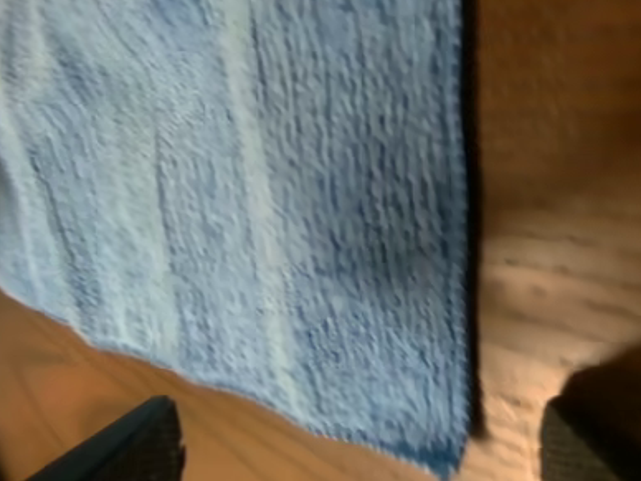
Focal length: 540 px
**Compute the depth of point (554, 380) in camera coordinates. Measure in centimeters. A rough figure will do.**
Approx. 9cm.

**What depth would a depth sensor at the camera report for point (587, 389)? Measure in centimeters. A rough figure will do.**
Approx. 9cm.

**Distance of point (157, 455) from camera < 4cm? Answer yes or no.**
No.

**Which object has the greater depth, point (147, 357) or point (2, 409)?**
Point (2, 409).

